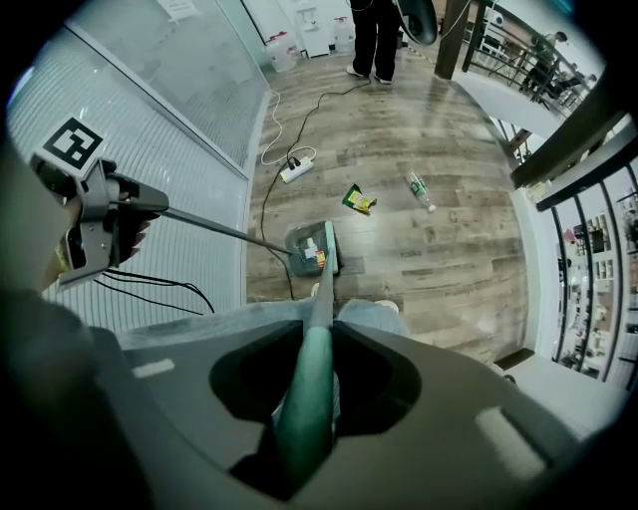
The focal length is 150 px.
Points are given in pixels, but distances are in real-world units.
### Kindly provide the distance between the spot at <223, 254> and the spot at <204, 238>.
Around 14.9 centimetres

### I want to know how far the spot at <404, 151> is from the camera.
Around 77.2 centimetres

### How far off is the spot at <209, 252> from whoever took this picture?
Around 67.8 centimetres

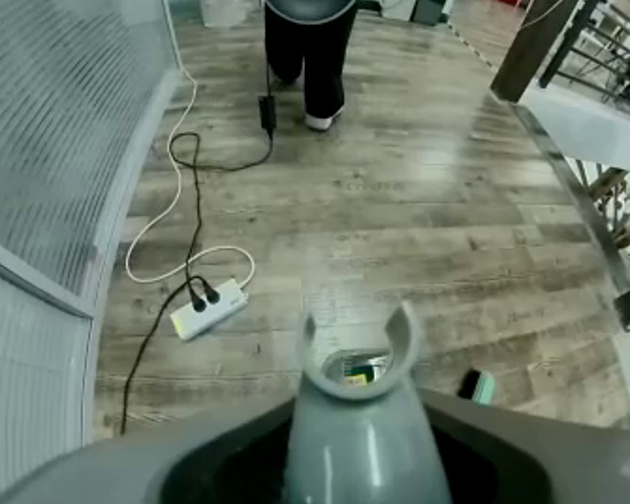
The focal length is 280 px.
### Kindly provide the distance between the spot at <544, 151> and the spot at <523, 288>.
Around 97.3 centimetres

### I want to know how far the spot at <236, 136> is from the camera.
Around 113.9 centimetres

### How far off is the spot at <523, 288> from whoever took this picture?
Around 85.3 centimetres

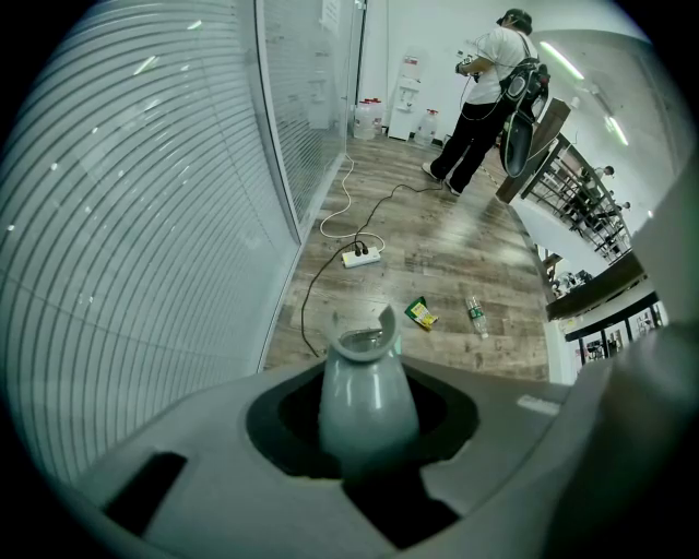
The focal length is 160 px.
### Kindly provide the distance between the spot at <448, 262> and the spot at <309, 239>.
Around 90.3 centimetres

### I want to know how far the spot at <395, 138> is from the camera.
Around 209.0 centimetres

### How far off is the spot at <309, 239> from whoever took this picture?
Around 100.7 centimetres

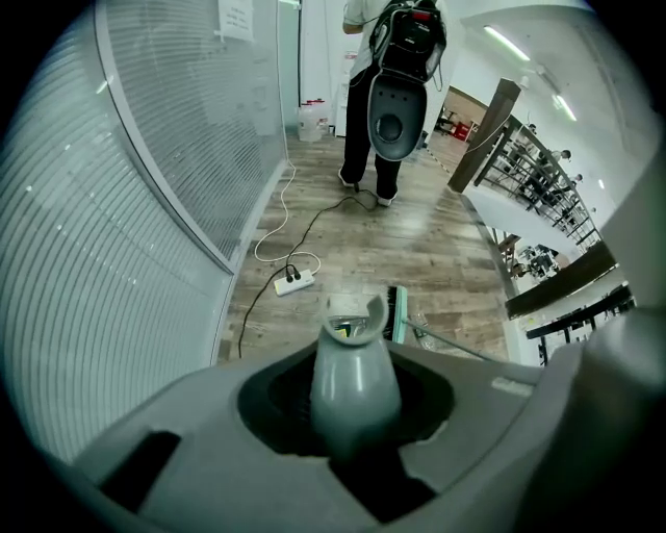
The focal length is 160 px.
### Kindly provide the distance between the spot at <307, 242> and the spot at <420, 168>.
Around 184.6 centimetres

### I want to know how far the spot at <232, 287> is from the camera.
Around 79.3 centimetres

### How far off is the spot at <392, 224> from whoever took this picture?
Around 113.3 centimetres

